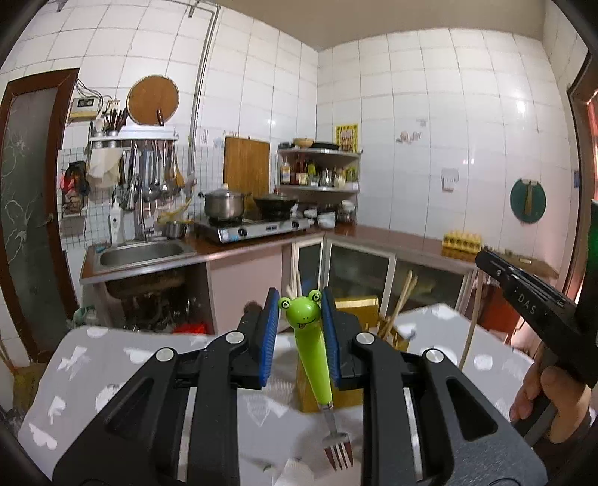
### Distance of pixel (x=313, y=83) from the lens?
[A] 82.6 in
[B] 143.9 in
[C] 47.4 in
[A] 82.6 in

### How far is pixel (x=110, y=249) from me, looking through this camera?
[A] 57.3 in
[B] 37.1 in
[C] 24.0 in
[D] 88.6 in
[B] 37.1 in

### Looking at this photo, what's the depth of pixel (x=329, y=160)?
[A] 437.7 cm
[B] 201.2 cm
[B] 201.2 cm

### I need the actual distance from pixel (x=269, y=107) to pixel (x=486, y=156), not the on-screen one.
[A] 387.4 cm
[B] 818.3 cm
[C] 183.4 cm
[C] 183.4 cm

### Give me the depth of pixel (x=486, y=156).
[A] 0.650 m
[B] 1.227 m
[B] 1.227 m

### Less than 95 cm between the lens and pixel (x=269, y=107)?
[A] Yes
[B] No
[B] No

